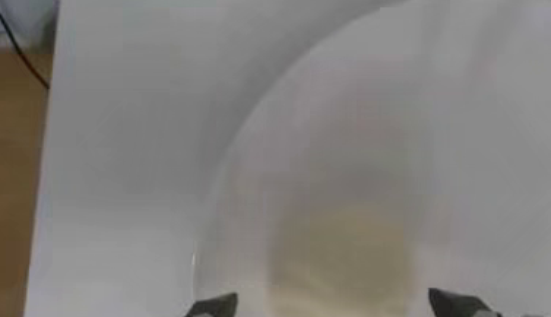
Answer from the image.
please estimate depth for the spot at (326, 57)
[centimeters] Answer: About 24.8 centimeters.
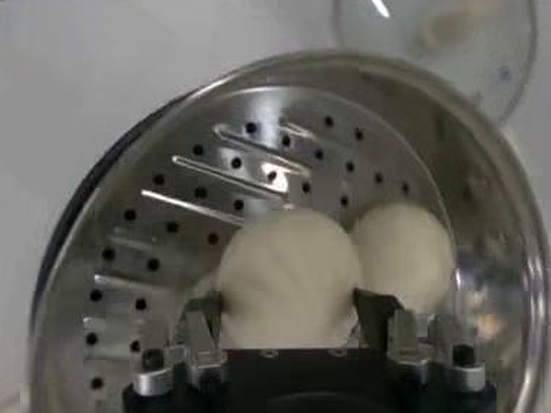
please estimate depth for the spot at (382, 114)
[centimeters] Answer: About 30.8 centimeters.
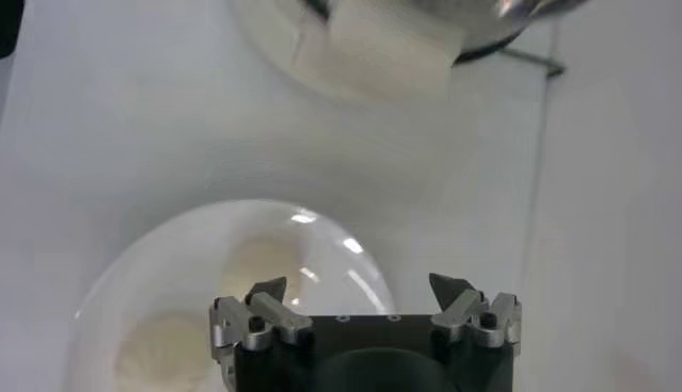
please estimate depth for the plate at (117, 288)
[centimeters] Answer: About 31.9 centimeters.
